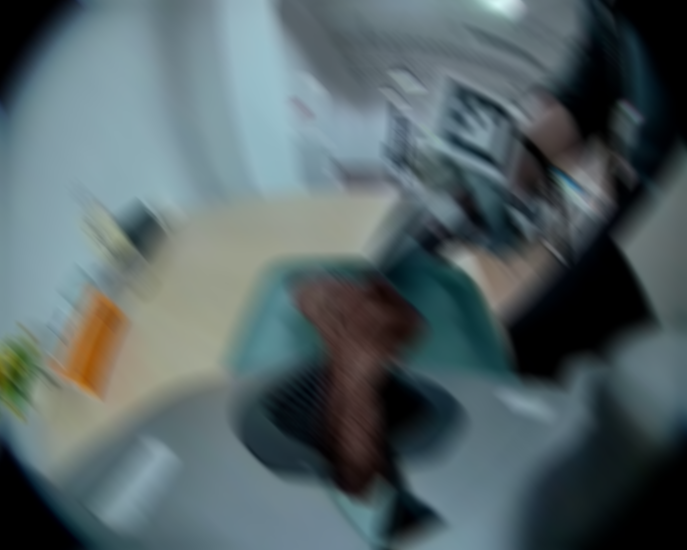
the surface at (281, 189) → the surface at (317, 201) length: 0.92 m.
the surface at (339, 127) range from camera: 3.01 m.
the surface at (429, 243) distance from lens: 0.14 m.
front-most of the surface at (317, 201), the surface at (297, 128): The surface at (317, 201).
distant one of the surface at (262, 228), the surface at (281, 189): The surface at (281, 189).
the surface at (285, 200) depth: 0.39 m.
